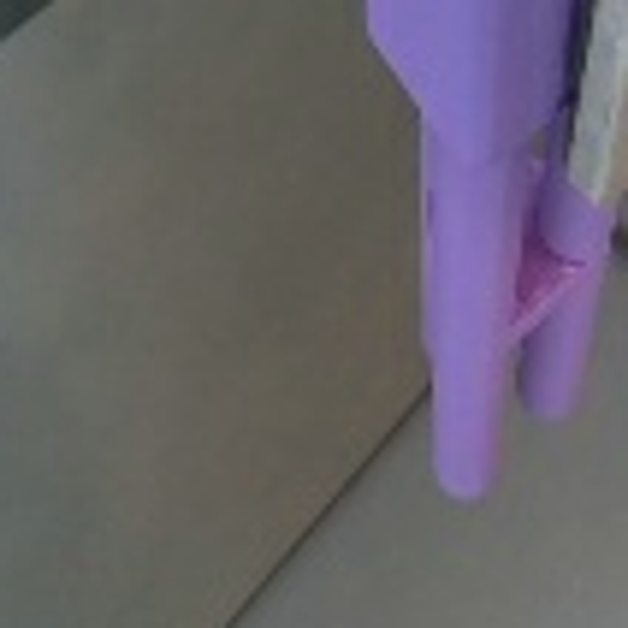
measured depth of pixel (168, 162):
39.7 cm
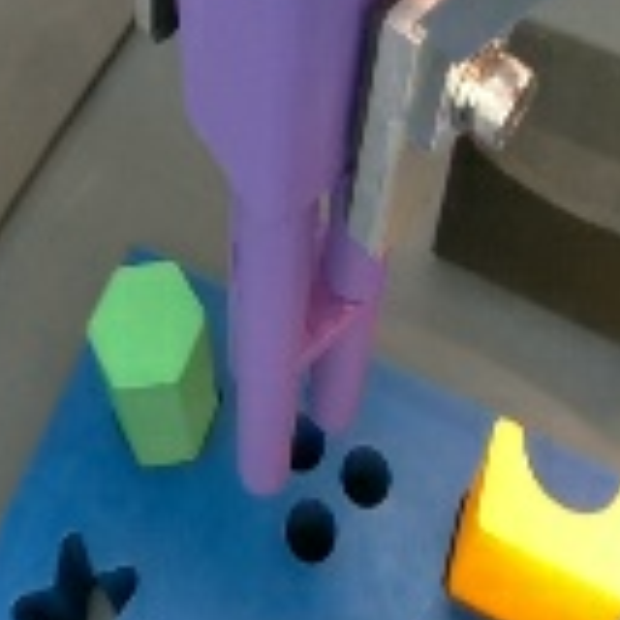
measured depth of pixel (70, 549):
28.6 cm
